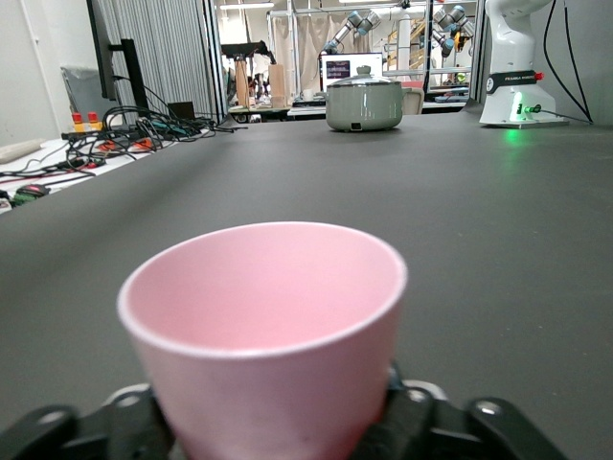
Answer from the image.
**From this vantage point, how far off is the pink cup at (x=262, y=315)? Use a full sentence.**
Relative to the camera, the pink cup at (x=262, y=315) sits at a depth of 12.7 cm.

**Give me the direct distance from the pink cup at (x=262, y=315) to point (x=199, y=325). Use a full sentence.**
The 3D distance between the pink cup at (x=262, y=315) and point (x=199, y=325) comes to 2.2 cm.

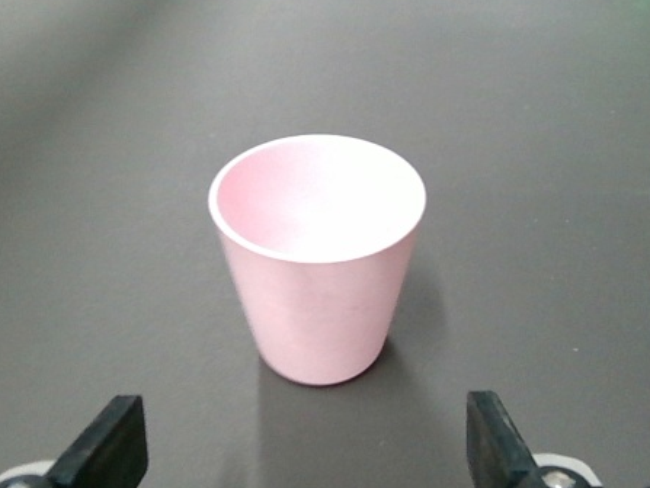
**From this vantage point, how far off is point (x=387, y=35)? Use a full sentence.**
Relative to the camera, point (x=387, y=35) sits at a depth of 52.9 cm.

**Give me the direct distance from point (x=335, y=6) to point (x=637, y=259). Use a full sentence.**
The 3D distance between point (x=335, y=6) and point (x=637, y=259) comes to 42.7 cm.

